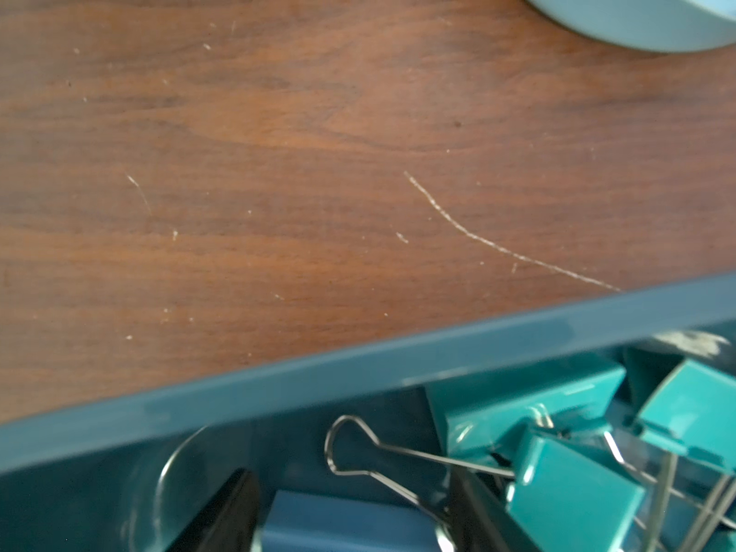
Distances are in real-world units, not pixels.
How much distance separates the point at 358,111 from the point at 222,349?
8.7cm

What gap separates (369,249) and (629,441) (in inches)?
4.02

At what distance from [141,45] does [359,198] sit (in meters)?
0.09

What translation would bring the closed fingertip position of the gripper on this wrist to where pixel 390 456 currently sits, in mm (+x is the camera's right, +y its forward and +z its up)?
(13, 6, 1)

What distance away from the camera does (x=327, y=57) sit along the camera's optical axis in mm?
107

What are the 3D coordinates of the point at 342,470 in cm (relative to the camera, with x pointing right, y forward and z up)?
(-0.8, 9.6, -5.9)

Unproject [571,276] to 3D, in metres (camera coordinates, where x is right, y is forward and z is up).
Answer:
(0.069, 0.111, 0.000)

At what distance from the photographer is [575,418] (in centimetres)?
9.1

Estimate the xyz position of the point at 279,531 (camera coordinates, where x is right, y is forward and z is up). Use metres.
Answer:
(-0.025, 0.083, -0.067)

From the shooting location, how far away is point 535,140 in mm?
112

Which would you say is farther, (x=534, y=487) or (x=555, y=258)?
(x=555, y=258)

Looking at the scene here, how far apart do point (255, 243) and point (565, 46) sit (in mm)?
122

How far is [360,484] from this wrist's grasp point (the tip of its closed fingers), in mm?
9

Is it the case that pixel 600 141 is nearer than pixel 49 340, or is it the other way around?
pixel 49 340

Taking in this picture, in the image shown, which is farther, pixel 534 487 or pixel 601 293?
pixel 601 293

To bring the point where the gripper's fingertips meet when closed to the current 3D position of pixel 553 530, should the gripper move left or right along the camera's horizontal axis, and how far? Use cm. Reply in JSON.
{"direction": "right", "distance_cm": 5.6}

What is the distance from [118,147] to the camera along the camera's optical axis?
0.10 metres

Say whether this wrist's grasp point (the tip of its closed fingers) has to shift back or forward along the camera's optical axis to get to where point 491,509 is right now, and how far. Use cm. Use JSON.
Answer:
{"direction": "back", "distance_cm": 2.0}

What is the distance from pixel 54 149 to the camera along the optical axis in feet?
0.32

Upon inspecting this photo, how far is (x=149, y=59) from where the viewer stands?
0.10 metres

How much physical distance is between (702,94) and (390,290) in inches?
4.93

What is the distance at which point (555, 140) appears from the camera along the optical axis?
112mm

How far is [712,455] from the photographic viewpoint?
0.10 m

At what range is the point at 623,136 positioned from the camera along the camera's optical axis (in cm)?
11.5

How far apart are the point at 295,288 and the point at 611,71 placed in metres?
0.13
